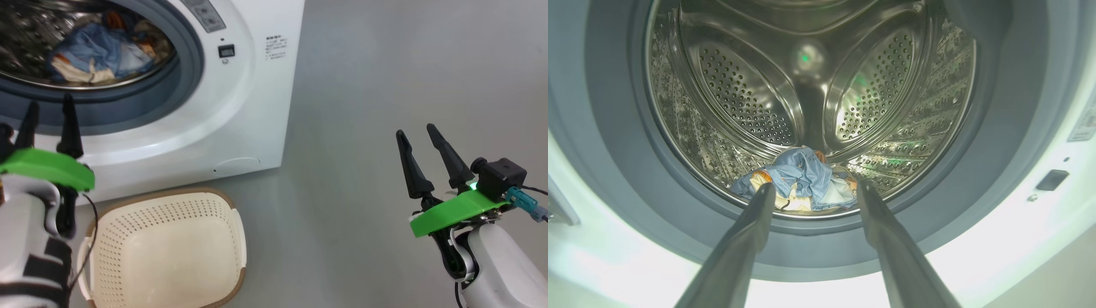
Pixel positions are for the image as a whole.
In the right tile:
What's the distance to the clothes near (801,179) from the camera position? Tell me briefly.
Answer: In this image, the depth of the clothes near (801,179) is roughly 30.0 cm.
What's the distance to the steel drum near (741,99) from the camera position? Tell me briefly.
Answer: In this image, the depth of the steel drum near (741,99) is roughly 45.4 cm.
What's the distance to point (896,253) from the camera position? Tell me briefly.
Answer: In this image, the depth of point (896,253) is roughly 6.4 cm.
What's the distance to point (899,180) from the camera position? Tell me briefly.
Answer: In this image, the depth of point (899,180) is roughly 28.6 cm.
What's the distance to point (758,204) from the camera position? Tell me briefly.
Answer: In this image, the depth of point (758,204) is roughly 8.7 cm.
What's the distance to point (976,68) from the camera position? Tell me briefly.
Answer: In this image, the depth of point (976,68) is roughly 17.5 cm.
